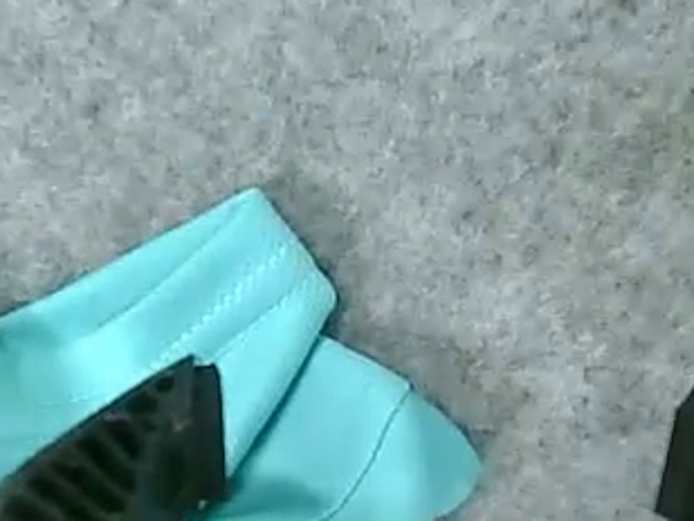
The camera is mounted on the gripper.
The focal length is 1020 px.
<question>How much is the distance from the spot at column 659, row 205 to the spot at column 587, row 513?
[A] 0.031 metres
[B] 0.063 metres
[C] 0.016 metres</question>
<answer>[B]</answer>
<question>i need the depth for the spot at column 317, row 72
[A] 0.565 metres
[B] 0.170 metres
[C] 0.093 metres
[D] 0.310 metres</question>
<answer>[B]</answer>
<question>Quick one: depth of the spot at column 659, row 205?
[A] 0.178 metres
[B] 0.654 metres
[C] 0.093 metres
[D] 0.341 metres</question>
<answer>[A]</answer>
<question>Between the spot at column 317, row 72 and the spot at column 562, row 326, how far is it?
[A] 0.307 metres
[B] 0.064 metres
[C] 0.140 metres</question>
<answer>[B]</answer>
